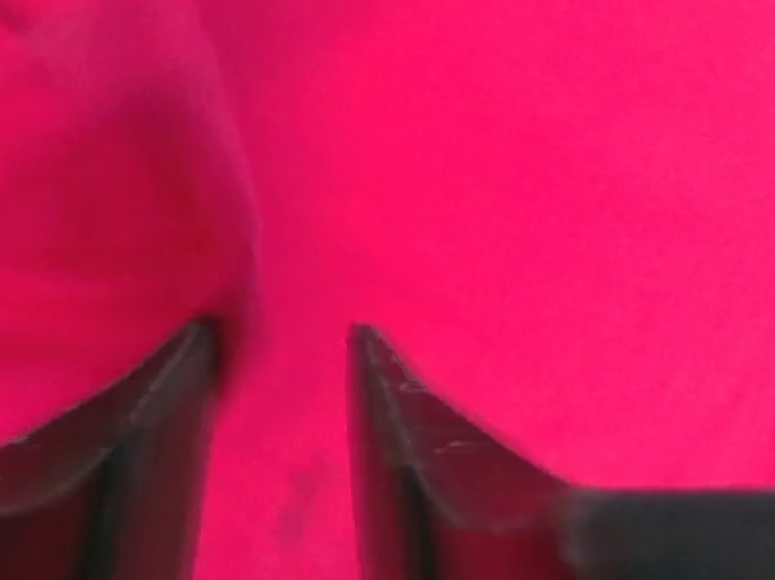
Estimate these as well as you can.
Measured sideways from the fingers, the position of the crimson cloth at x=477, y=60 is 6cm right.
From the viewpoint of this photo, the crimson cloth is 28cm away.
